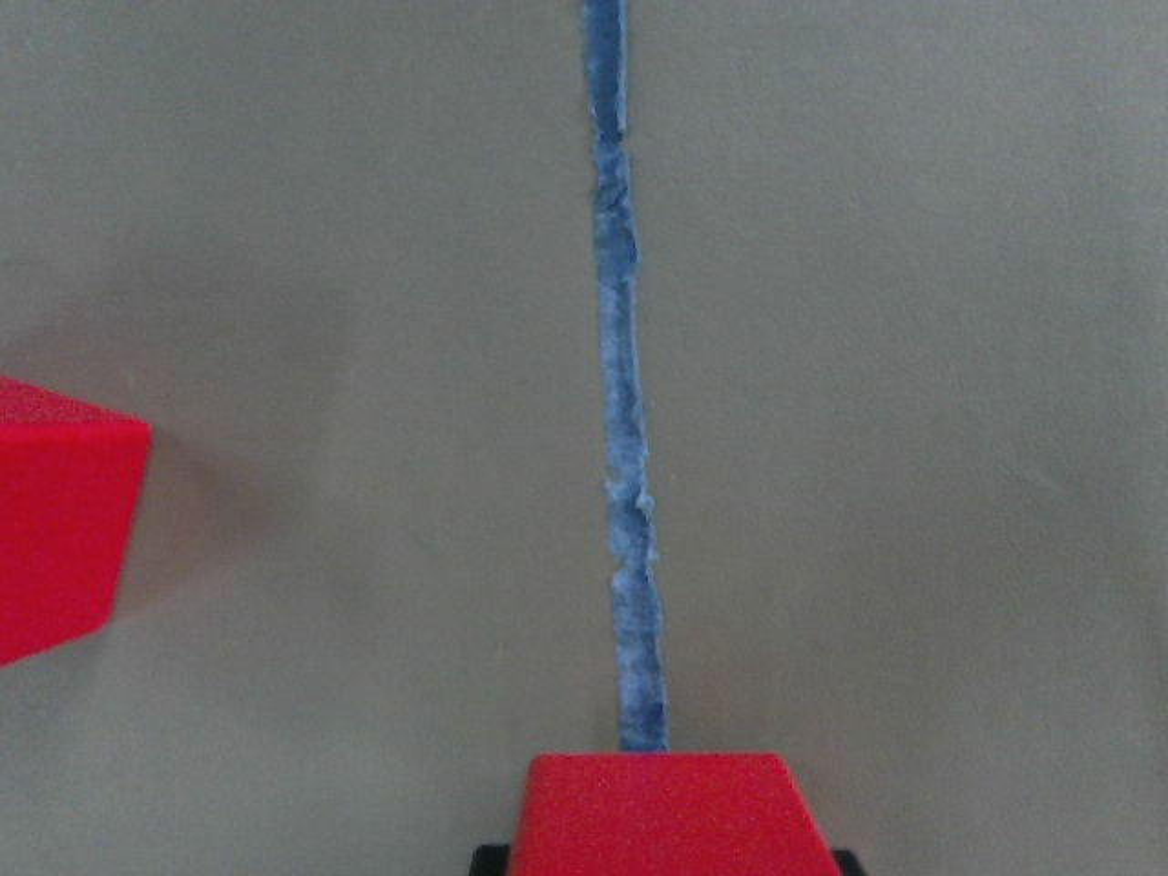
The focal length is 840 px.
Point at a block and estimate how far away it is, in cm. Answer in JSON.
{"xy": [603, 813], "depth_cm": 13.7}
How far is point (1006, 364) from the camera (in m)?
0.164
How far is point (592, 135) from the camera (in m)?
0.172
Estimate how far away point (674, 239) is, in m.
0.171
